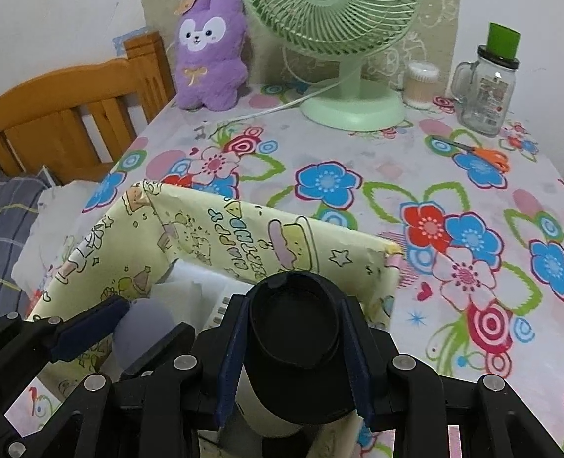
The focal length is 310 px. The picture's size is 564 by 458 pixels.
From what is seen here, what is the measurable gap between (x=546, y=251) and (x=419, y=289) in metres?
0.184

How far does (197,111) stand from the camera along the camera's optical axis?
49.6cm

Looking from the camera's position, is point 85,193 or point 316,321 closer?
point 316,321

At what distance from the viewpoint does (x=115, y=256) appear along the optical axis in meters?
0.202

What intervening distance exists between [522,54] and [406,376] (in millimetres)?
663

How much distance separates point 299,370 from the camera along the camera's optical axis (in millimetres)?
107

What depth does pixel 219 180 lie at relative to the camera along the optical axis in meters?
0.360

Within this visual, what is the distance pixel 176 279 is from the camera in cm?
26.2

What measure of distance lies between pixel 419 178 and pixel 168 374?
1.147ft

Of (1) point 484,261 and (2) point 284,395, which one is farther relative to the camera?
(1) point 484,261

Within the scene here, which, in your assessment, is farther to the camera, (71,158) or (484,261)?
(71,158)

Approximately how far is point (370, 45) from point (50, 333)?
0.394 m

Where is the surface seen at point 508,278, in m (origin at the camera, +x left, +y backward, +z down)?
(-0.223, -0.237, 0.050)

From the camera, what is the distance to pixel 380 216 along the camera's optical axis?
0.302 metres

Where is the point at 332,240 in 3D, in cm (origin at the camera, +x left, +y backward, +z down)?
(-2.9, -17.2, 0.7)

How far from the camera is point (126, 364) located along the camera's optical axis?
132 mm

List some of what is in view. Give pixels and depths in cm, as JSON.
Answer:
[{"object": "flowered counter", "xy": [469, 196], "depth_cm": 31.4}, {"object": "black cylinder", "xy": [296, 349], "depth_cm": 10.7}]

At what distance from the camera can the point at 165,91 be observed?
54.0cm
